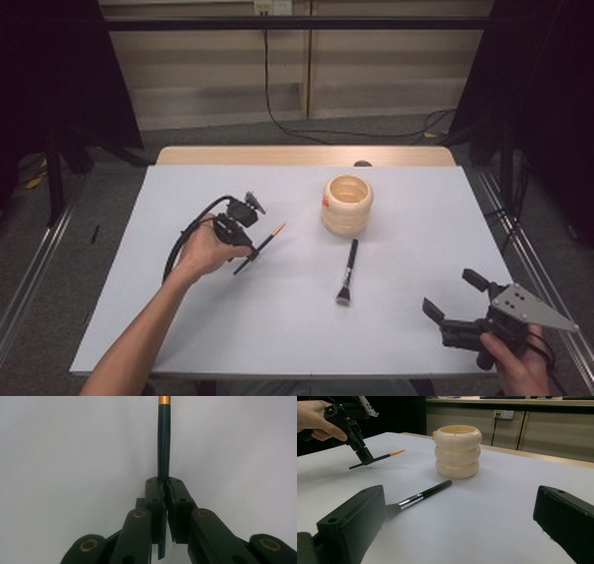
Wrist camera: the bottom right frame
### the cream ribbed holder located at (x=458, y=451) how wide
Answer in cm.
about 9.5 cm

### i need the depth for the cream ribbed holder located at (x=458, y=451)
Answer in cm.
about 30.0 cm

